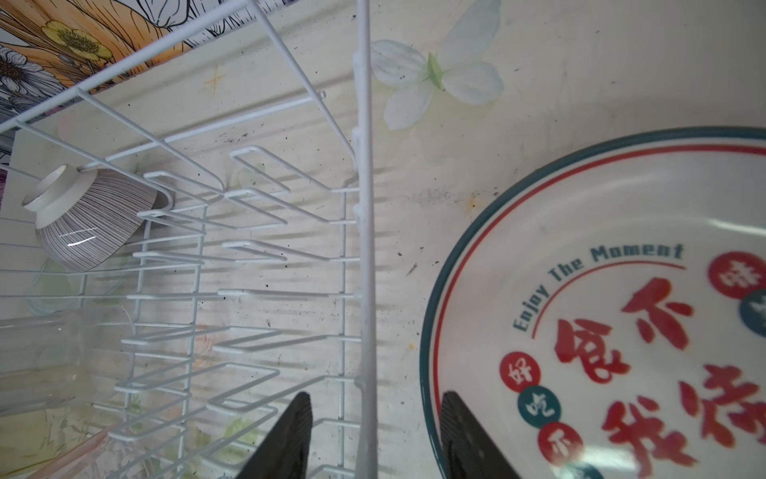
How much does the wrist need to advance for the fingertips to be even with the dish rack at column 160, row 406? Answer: ~11.6 centimetres
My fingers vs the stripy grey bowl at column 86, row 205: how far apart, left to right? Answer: left: 26.0 centimetres
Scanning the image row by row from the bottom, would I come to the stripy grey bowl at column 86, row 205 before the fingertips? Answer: no
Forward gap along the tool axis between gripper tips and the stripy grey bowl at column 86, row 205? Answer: ~17.8 centimetres
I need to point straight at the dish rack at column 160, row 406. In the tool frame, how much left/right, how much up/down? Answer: left: 21.2 centimetres; down: 16.1 centimetres
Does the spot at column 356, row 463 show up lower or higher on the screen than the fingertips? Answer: lower
